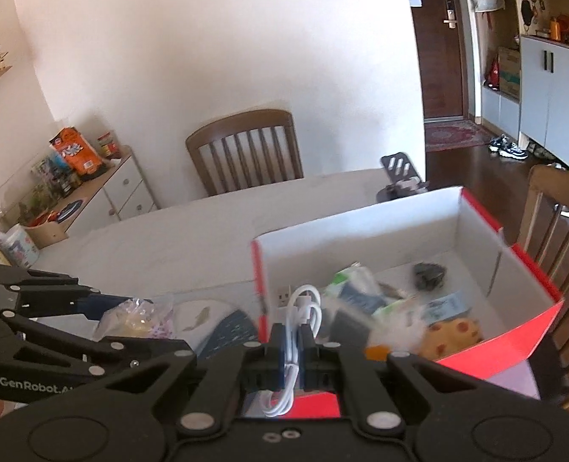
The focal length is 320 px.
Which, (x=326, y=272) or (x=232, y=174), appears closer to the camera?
(x=326, y=272)

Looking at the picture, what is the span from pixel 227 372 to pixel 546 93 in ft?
8.135

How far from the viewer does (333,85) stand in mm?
1074

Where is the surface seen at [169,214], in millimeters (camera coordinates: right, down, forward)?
(-245, -38, 645)

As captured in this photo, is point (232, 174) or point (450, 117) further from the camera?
point (450, 117)

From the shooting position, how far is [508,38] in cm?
182.8

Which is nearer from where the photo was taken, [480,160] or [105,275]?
[105,275]

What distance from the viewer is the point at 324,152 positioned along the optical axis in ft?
4.027

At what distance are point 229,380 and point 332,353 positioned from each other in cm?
3.6

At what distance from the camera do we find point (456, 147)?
204.3 cm

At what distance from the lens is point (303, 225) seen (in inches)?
14.23

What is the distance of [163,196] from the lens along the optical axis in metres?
1.315

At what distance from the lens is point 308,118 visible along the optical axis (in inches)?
45.14

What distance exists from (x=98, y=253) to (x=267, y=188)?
0.394 m

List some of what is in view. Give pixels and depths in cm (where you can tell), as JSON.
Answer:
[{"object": "coiled white USB cable", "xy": [303, 306]}, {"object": "yellow packet", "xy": [455, 334], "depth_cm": 25.4}]

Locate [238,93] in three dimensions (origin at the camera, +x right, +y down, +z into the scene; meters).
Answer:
(-0.173, -0.512, 1.081)

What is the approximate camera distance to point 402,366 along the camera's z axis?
74 millimetres

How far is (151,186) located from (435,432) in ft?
4.597
